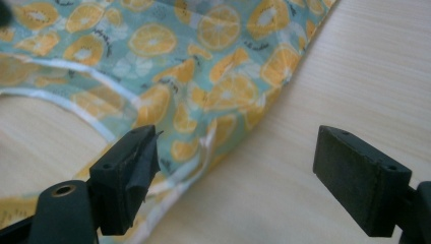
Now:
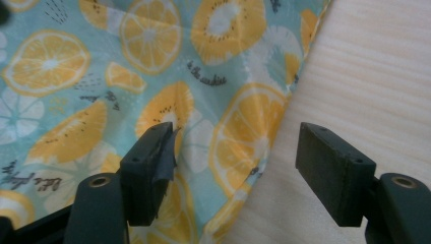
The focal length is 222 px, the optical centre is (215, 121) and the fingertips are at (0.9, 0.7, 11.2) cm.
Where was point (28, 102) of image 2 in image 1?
[142, 59]
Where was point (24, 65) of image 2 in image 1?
[139, 41]
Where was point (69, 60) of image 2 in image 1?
[165, 40]
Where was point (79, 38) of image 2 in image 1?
[171, 29]
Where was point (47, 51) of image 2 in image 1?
[151, 34]
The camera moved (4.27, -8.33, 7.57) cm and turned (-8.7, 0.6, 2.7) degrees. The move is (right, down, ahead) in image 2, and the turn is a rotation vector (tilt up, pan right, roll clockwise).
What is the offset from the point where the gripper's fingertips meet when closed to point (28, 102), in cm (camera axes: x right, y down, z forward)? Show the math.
Same point in image 1: (142, 59)
Lens distortion: small
With the camera's turn undone = (142, 59) rotated by (8.7, -0.6, -2.7) degrees = (131, 24)
Shift in x = 131 - 28 = 103 px
Pixels from centre = 131 - 215 = -84 px
Depth = (focal length * move right - pixels from centre * move ahead) / shift = (222 * 4.27 - (-84) * 7.57) / 103 = (947.94 - (-635.88)) / 103 = 1583.82 / 103 = 15.4 cm
Right of the camera = (x - centre x) * depth / focal length = (28 - 215) * 15.4 / 222 = -13.0 cm
Down from the camera = (y - centre y) * depth / focal length = (102 - 121) * 15.4 / 222 = -1.3 cm
Offset = (right, down, depth) - fingertips = (-13.0, -1.3, 15.4) - (0.9, 0.7, 11.2) = (-13.9, -2.0, 4.2) cm
Between the fingers? no
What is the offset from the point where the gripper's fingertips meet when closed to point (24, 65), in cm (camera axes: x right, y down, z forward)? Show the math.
Same point in image 1: (139, 41)
Lens distortion: small
With the camera's turn undone = (139, 41) rotated by (8.7, -0.6, -2.7) degrees = (126, 4)
Shift in x = 126 - 24 = 102 px
Pixels from centre = 126 - 215 = -89 px
Depth = (focal length * move right - pixels from centre * move ahead) / shift = (222 * 4.27 - (-89) * 7.57) / 102 = (947.94 - (-673.73)) / 102 = 1621.67 / 102 = 15.9 cm
Right of the camera = (x - centre x) * depth / focal length = (24 - 215) * 15.9 / 222 = -13.7 cm
Down from the camera = (y - centre y) * depth / focal length = (65 - 121) * 15.9 / 222 = -4.0 cm
Offset = (right, down, depth) - fingertips = (-13.7, -4.0, 15.9) - (0.9, 0.7, 11.2) = (-14.6, -4.7, 4.7) cm
Between the fingers? no
